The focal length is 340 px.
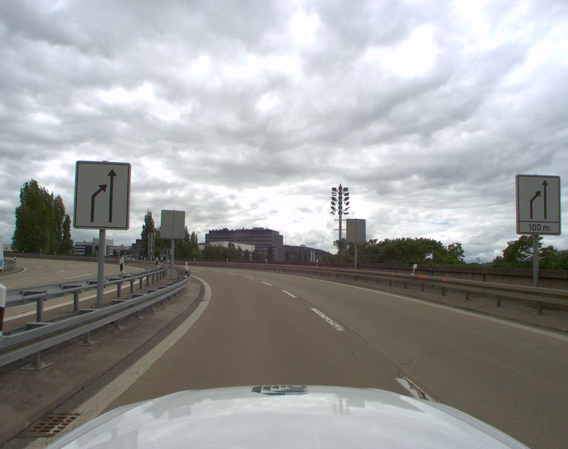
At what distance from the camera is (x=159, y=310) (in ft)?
31.8

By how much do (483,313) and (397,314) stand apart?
2.11m

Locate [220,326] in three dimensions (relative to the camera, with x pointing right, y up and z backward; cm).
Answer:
(-147, -233, -758)

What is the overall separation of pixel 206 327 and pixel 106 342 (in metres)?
2.19

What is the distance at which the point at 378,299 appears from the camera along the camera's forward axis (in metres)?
11.5

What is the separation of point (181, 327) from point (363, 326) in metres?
4.10

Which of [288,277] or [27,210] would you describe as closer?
[288,277]

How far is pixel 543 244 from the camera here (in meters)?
49.5

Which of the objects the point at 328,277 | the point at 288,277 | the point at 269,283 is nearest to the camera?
the point at 269,283

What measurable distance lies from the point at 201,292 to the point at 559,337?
13.5 meters

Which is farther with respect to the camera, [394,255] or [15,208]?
[15,208]

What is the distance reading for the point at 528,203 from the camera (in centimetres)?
932

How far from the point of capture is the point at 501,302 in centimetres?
982

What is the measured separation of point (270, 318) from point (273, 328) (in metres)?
1.24

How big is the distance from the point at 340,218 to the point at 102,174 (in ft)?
158

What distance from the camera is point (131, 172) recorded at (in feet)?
27.3

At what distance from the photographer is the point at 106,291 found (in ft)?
41.9

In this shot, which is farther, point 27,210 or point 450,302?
point 27,210

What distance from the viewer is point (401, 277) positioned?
1433cm

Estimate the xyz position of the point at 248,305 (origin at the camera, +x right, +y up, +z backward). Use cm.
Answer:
(-121, -267, -1103)

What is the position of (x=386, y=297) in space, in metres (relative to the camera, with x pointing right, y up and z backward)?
(3.65, -2.60, -12.12)

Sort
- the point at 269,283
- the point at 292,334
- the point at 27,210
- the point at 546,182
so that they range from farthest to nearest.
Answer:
the point at 27,210
the point at 269,283
the point at 546,182
the point at 292,334

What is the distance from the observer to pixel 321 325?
7415mm
